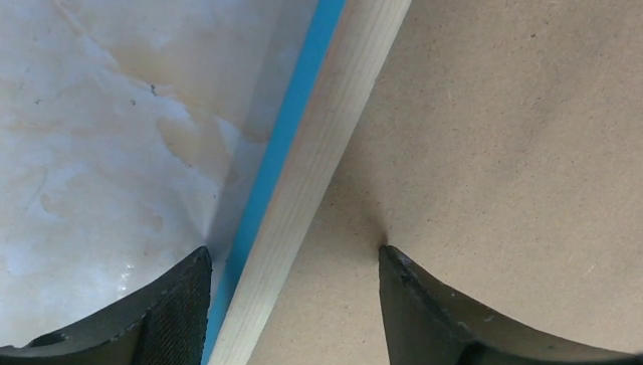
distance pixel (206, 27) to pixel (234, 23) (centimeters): 0.7
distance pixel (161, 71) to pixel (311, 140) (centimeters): 4.5
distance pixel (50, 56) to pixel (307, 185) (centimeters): 7.6
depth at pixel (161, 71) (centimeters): 11.3
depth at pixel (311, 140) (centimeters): 12.5
